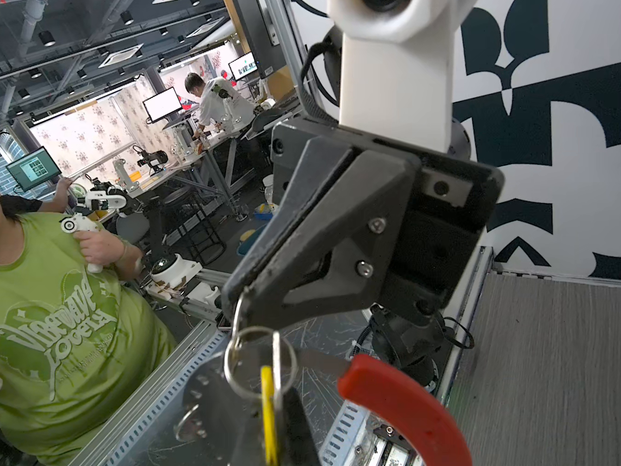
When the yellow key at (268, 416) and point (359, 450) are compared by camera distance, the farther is point (359, 450).
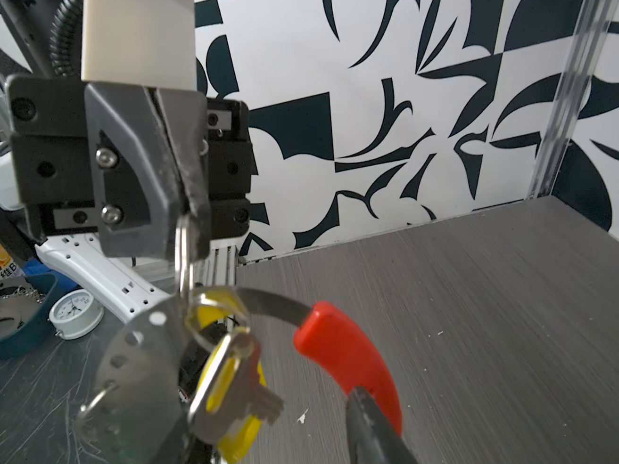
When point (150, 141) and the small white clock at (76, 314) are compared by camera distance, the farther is the small white clock at (76, 314).
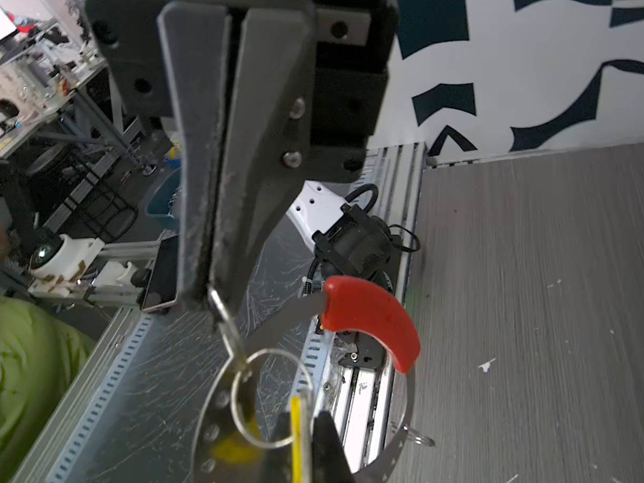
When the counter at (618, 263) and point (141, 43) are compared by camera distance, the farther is the counter at (618, 263).
